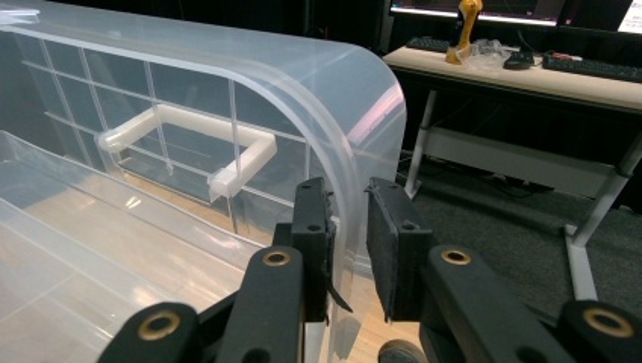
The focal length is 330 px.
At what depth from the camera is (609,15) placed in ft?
3.437

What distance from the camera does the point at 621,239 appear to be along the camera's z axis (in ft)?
4.801

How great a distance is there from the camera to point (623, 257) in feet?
4.486

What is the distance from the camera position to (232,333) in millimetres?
52

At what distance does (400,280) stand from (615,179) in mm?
1566

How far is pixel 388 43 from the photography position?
1571mm

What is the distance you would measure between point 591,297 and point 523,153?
0.573 m

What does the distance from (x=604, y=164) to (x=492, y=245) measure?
1.873 feet

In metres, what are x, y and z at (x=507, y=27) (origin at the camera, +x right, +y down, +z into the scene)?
(0.654, -0.536, 1.139)

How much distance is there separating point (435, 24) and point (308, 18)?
62.4 centimetres

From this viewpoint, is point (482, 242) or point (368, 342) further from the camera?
point (482, 242)

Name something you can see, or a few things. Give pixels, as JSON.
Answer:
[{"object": "clear lid wall", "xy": [227, 74]}]

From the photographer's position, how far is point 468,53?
978 millimetres

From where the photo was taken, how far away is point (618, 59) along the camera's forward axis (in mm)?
1114

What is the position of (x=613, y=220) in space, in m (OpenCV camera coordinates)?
(1.426, 0.189, 1.587)

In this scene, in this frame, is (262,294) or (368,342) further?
(368,342)

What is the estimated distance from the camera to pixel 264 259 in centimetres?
7.1

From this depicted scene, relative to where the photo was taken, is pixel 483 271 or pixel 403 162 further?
pixel 403 162
